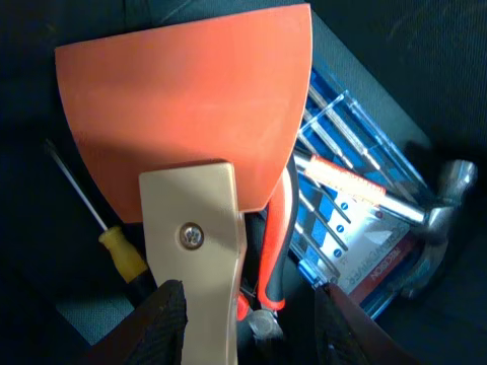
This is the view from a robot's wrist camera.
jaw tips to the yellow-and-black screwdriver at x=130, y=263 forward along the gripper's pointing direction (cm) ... 3.7
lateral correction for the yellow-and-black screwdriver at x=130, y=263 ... left
